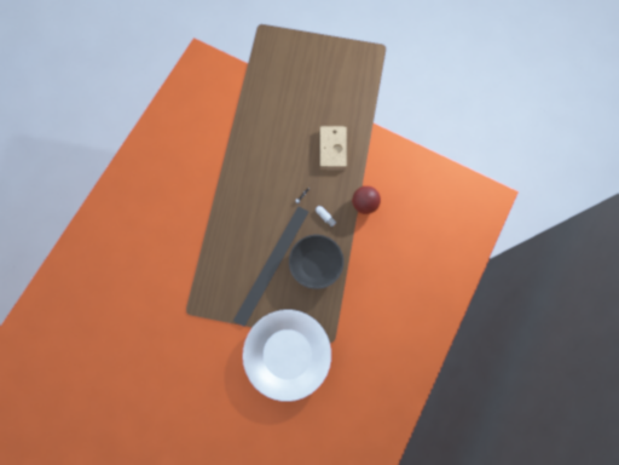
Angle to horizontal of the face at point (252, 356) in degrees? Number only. 31
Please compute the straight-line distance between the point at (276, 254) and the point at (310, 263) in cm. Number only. 6.9
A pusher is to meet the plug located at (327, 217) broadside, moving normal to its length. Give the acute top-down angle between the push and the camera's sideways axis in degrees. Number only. 42
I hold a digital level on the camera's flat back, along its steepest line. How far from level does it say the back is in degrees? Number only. 14
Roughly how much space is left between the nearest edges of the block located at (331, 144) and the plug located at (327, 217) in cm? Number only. 8.1
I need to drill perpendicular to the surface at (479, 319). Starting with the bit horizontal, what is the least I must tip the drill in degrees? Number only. 0
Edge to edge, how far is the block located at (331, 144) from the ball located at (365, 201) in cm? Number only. 5.5
